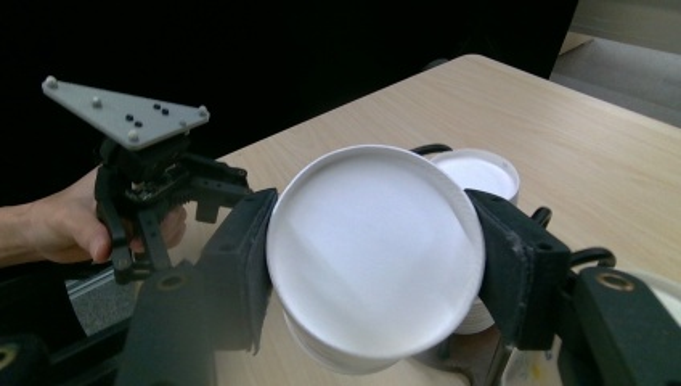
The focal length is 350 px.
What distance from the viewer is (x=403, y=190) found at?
88 millimetres

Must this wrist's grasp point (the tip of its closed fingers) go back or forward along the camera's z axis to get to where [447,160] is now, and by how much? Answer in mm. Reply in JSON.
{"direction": "forward", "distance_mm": 106}

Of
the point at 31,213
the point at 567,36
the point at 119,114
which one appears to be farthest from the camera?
the point at 567,36

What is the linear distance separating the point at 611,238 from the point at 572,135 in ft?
0.51

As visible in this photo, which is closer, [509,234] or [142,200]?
[509,234]

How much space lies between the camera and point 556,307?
0.07m

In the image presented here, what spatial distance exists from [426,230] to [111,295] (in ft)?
4.84

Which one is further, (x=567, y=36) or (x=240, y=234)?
(x=567, y=36)

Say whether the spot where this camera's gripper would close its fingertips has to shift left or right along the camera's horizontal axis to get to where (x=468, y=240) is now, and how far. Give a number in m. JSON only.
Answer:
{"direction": "right", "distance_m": 0.022}

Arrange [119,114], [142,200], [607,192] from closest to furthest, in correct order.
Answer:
[119,114] < [142,200] < [607,192]

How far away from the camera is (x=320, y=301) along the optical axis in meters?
0.08

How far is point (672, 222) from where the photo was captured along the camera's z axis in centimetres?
30.4

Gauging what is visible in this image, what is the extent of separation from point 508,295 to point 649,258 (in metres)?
0.30

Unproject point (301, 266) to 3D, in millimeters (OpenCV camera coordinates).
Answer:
(-9, 17, 82)

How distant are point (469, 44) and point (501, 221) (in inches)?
48.45

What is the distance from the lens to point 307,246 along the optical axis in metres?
0.08

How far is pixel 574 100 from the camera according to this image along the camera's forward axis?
0.46 metres

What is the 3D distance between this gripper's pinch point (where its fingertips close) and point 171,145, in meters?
0.20

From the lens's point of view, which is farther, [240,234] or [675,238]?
[675,238]

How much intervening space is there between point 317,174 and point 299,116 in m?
0.99

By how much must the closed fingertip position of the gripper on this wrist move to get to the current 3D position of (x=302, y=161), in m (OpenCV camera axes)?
(-0.057, -0.051, 0.352)

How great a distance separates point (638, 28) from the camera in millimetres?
1168

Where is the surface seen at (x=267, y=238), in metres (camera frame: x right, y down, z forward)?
(-0.017, 0.011, 0.083)

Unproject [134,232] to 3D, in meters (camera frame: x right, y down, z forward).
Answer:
(-0.144, 0.027, 0.244)

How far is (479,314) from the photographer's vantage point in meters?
0.24

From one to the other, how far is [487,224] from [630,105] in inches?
65.64

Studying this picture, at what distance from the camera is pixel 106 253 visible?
0.786 ft
